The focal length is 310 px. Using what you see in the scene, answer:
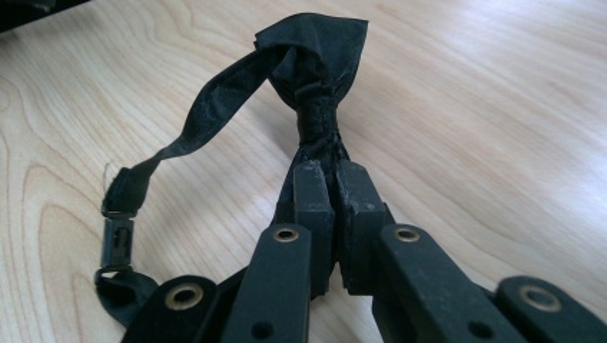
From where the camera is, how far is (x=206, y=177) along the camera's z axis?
0.14 metres

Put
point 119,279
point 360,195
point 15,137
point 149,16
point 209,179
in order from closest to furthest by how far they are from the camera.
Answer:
point 360,195 < point 119,279 < point 209,179 < point 15,137 < point 149,16

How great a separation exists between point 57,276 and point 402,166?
0.462 feet

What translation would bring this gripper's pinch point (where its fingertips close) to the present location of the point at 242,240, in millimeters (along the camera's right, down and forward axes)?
(-32, 20, 6)

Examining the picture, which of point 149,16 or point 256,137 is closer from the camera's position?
point 256,137

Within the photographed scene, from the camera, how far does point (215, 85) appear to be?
0.329 feet

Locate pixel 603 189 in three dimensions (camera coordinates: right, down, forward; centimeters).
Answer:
(12.0, 0.7, 12.4)

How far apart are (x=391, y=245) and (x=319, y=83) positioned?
0.208 feet

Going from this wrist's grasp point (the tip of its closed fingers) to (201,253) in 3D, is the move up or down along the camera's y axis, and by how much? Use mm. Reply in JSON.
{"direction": "down", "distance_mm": 24}

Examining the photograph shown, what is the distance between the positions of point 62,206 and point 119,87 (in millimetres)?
77

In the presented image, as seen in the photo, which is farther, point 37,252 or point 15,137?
point 15,137

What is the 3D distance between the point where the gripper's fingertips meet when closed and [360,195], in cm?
3.2

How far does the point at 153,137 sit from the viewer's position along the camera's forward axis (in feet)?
0.50

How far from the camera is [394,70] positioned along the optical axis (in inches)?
6.79

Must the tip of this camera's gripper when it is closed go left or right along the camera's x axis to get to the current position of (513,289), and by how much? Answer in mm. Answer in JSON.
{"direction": "right", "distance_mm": 29}

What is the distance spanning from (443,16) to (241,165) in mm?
167

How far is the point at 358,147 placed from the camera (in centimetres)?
14.2

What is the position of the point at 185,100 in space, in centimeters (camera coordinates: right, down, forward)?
(-6.3, -3.8, 16.6)

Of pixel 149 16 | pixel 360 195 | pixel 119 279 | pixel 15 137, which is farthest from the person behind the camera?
pixel 149 16

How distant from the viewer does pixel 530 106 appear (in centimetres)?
15.2

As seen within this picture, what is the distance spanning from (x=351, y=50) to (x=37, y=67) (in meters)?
0.20

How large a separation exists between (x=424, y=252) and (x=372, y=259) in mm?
15

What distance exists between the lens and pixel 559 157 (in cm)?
13.3

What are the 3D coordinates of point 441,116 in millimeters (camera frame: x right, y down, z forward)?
(68, -27, 151)

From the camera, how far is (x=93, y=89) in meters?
0.18

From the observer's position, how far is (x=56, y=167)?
0.14m

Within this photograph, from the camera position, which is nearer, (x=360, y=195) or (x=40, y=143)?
(x=360, y=195)
